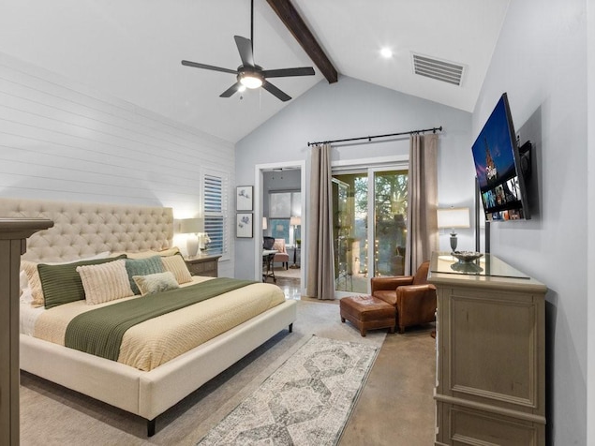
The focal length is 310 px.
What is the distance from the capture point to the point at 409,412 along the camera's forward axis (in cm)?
215

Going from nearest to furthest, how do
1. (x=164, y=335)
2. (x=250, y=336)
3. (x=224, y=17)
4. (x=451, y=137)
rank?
(x=164, y=335), (x=250, y=336), (x=224, y=17), (x=451, y=137)

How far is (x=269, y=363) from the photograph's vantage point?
9.38ft

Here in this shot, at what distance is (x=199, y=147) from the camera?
5161 millimetres

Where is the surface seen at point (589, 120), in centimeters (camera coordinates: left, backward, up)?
(-107, -113, 38)

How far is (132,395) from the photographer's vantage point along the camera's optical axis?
1918 millimetres

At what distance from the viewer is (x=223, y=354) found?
2.46 metres

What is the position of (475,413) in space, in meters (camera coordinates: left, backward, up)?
(-0.91, -1.58, -0.98)

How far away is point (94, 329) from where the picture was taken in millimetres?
2187

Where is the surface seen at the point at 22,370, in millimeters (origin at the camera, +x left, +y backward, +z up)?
(2265, -2537, -1217)

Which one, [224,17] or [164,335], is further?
[224,17]

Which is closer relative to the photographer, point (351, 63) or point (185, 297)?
point (185, 297)

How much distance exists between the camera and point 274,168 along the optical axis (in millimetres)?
5683

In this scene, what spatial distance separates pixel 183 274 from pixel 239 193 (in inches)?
101

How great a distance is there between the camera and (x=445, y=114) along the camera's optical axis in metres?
4.44

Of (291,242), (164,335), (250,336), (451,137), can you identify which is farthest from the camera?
(291,242)

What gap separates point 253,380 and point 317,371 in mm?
558

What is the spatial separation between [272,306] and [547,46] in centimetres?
300

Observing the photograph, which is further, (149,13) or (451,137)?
(451,137)

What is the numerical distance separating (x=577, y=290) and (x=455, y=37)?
2.50 metres

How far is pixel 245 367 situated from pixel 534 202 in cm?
251

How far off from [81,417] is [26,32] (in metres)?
3.25

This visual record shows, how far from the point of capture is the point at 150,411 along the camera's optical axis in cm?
187
